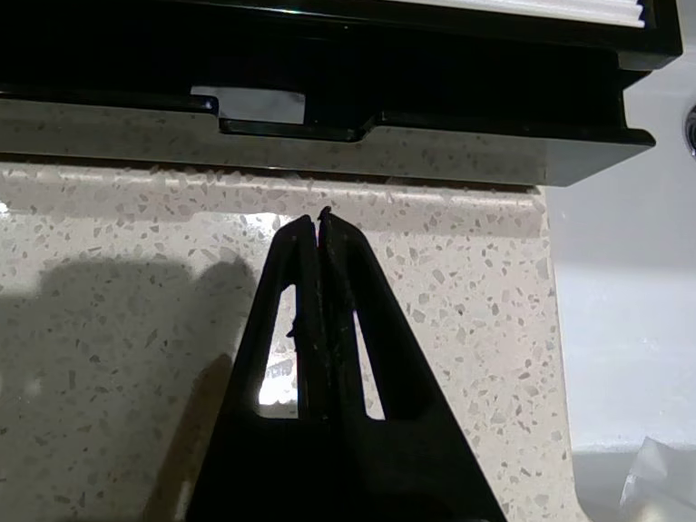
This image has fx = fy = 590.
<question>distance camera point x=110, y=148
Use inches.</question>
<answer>roughly 6.7 in</answer>
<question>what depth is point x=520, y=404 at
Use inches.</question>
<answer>roughly 8.3 in</answer>
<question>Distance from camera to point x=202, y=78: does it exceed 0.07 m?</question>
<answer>yep</answer>
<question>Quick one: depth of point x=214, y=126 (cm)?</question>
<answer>roughly 15.6 cm</answer>
